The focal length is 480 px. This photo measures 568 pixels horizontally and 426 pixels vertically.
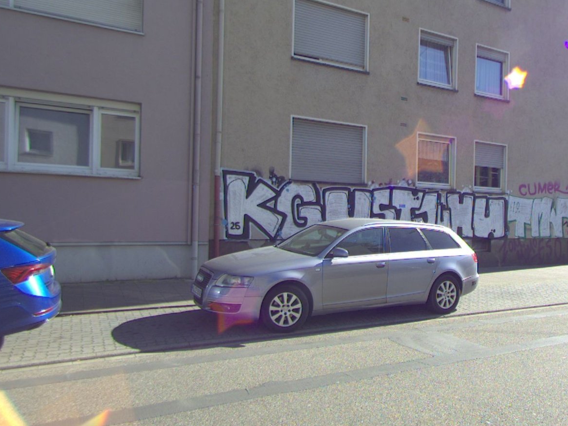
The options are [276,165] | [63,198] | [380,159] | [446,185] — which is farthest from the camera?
[446,185]

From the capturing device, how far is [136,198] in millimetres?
9986

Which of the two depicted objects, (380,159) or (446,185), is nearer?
(380,159)

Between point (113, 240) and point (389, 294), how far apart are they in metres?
5.59

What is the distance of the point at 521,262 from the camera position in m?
13.9

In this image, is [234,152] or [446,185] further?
[446,185]

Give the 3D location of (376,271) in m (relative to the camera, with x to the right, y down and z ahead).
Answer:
(1.38, 0.84, 7.00)

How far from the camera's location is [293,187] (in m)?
11.3

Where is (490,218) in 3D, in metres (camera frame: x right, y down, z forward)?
(6.29, 0.16, 13.84)

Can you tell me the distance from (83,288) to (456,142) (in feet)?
32.8

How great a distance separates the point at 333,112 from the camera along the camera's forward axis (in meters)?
11.7

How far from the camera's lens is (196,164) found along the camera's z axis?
10.4 metres

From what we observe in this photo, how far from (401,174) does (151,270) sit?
6.54 m

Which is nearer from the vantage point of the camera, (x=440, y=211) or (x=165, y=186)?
(x=165, y=186)

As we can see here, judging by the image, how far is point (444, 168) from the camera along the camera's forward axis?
528 inches

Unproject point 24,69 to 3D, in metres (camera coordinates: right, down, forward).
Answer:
(-4.56, -2.46, 9.29)

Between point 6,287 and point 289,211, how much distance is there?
665 centimetres

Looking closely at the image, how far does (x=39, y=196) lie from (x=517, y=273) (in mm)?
10718

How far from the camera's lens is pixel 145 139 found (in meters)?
10.0

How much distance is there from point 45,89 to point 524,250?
43.9 feet

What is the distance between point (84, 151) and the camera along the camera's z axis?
32.3 ft

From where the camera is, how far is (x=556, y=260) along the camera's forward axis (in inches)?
570

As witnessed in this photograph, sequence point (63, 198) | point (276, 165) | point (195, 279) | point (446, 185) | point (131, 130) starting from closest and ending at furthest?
point (195, 279) < point (63, 198) < point (131, 130) < point (276, 165) < point (446, 185)
